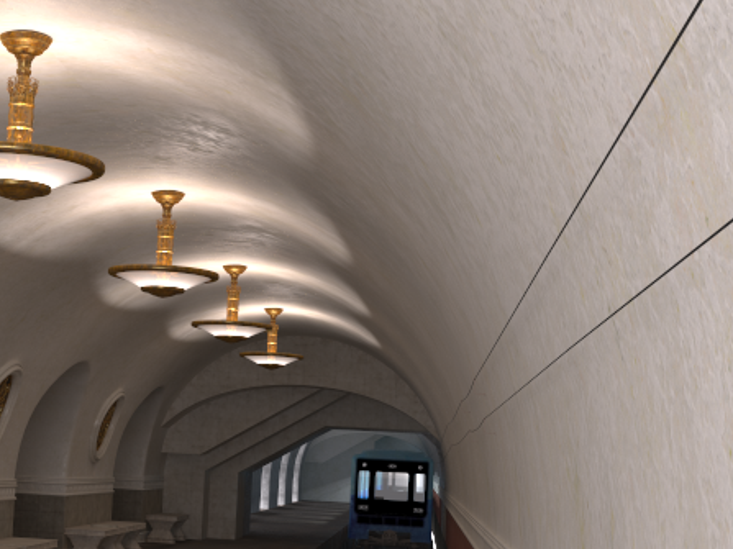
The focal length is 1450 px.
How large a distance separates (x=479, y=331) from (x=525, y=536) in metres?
1.10

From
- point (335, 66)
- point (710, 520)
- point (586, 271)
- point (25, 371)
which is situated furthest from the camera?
point (25, 371)

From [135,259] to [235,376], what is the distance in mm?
11197

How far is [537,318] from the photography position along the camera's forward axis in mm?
4691

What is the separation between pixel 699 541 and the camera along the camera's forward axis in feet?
8.37

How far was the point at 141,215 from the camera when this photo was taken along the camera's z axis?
1412cm

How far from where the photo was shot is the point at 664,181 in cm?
232

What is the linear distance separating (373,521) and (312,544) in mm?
9508

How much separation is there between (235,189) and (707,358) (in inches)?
408

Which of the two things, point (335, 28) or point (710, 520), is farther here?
point (335, 28)

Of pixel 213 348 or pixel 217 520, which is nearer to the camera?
pixel 213 348

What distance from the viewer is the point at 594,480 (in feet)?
13.0

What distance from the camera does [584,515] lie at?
14.1 ft

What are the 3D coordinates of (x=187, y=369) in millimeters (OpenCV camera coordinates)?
(-3228, 1718, 26136)

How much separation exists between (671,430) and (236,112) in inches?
264

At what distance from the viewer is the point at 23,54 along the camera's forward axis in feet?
27.2

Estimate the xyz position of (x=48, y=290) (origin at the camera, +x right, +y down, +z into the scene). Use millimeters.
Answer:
(-3452, 171, 15566)

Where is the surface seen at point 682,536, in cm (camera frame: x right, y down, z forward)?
(57, 48, 271)

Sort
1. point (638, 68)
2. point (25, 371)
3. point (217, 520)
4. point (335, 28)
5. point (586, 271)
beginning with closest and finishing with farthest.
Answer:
point (638, 68), point (586, 271), point (335, 28), point (25, 371), point (217, 520)

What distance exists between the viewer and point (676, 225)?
2.31 metres

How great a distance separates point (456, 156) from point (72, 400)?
639 inches

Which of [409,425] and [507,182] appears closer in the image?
[507,182]

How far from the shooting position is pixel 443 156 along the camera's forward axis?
5.33 m
